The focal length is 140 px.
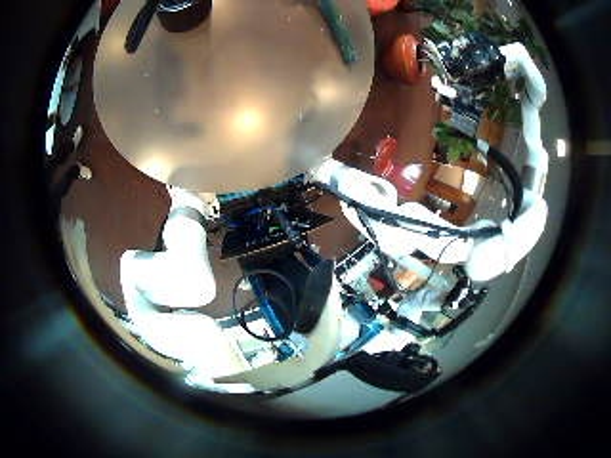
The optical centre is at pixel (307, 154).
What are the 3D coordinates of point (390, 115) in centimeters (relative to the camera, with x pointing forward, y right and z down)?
(200.4, 127.5, -61.7)

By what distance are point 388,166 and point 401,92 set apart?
4.794 ft

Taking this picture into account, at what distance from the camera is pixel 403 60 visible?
48.33 inches

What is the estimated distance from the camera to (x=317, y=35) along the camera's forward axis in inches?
13.31

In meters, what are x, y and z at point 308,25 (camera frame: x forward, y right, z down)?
(0.314, 0.001, -0.361)

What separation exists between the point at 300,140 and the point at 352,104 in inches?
9.25

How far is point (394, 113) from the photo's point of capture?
2059mm

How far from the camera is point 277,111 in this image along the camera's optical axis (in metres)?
0.352

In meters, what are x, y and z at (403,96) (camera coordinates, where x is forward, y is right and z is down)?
(2.108, 1.664, -1.025)

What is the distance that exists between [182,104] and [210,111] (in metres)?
0.067

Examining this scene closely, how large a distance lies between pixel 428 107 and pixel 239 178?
456.4 cm

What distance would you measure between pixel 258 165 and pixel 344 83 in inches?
14.55

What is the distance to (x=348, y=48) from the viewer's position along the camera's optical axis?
0.374 metres

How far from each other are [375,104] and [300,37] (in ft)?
5.600

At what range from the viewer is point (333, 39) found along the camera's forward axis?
0.365 metres

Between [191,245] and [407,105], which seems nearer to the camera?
[191,245]

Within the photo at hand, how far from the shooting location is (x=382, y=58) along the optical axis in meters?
1.478

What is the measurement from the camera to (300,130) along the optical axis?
1.327 ft

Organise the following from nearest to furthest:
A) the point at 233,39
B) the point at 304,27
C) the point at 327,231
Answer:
the point at 233,39 → the point at 304,27 → the point at 327,231

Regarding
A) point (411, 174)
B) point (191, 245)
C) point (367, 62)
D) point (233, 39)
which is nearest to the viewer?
point (191, 245)

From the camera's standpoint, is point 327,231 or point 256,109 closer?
point 256,109

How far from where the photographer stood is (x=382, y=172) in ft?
4.902
